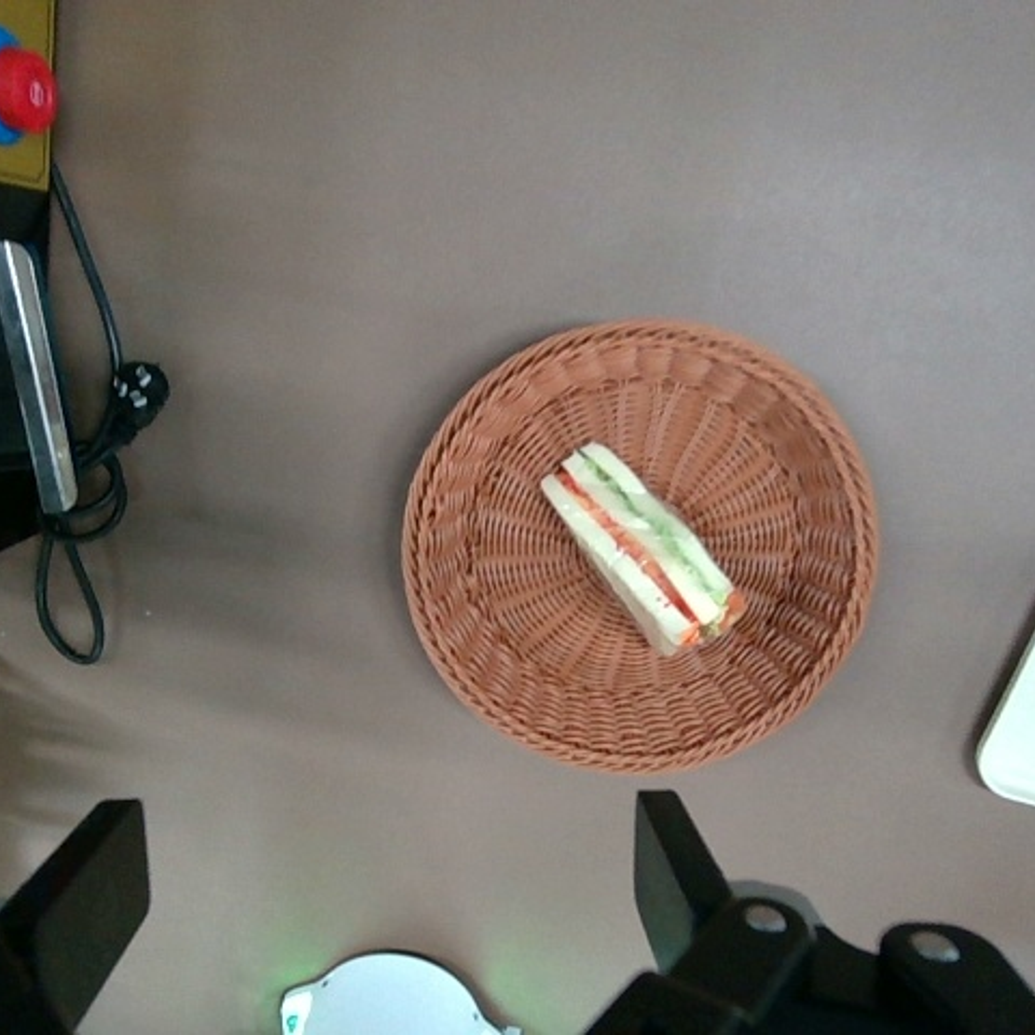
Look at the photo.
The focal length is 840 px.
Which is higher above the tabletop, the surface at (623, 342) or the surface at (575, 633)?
The one that's higher is the surface at (623, 342).

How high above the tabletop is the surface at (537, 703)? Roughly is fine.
The surface at (537, 703) is 0.03 m above the tabletop.

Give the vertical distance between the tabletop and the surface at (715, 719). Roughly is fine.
Relative to the tabletop, the height of the surface at (715, 719) is 0.04 m.

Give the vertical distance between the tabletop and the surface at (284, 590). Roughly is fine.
Relative to the tabletop, the height of the surface at (284, 590) is 0.00 m.

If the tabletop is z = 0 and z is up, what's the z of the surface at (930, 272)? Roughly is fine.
Relative to the tabletop, the height of the surface at (930, 272) is 0.00 m.

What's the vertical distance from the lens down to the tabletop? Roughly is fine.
The lens's height over the tabletop is 0.55 m.

